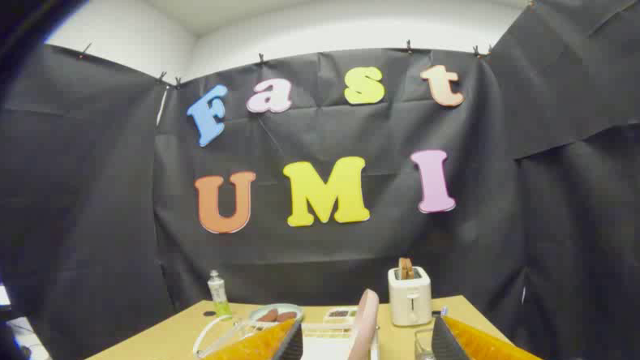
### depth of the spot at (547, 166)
740 mm

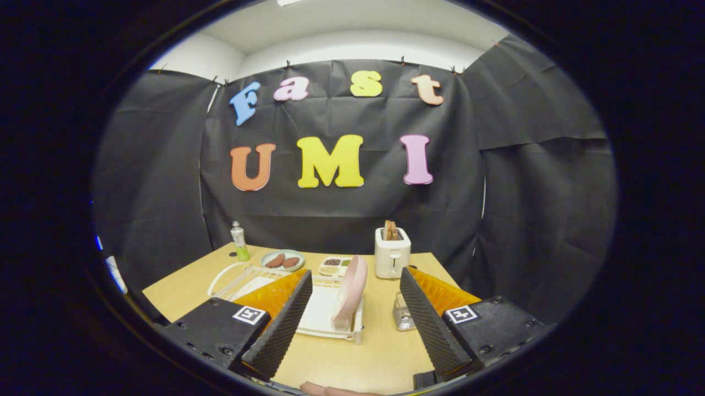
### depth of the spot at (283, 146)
859 mm

